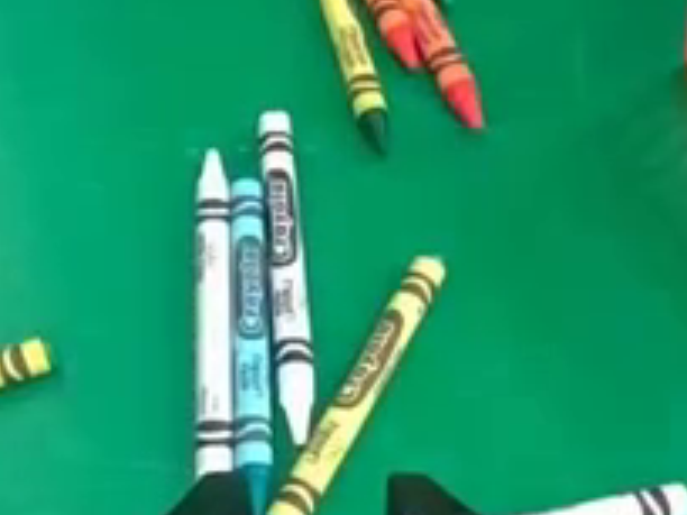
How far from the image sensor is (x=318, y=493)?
0.241 meters

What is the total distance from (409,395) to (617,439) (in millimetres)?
49

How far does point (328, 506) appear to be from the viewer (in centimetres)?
24.6

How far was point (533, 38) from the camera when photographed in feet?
1.063

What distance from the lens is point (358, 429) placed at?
0.252 meters

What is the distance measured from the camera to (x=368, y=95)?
0.979 ft

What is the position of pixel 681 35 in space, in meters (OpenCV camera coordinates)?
(0.095, -0.062, 0.328)

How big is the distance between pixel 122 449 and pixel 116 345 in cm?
2.7

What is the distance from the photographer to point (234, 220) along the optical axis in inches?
10.89

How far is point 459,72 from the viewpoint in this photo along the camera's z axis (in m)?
0.304

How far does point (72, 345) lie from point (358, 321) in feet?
0.231

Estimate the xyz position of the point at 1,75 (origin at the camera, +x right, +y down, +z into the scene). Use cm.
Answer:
(-9.6, -5.1, 30.5)

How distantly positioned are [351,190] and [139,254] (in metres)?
0.058

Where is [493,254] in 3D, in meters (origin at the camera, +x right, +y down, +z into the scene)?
(0.037, 0.000, 0.285)

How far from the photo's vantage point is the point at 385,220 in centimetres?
28.8

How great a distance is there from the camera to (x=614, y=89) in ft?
1.037
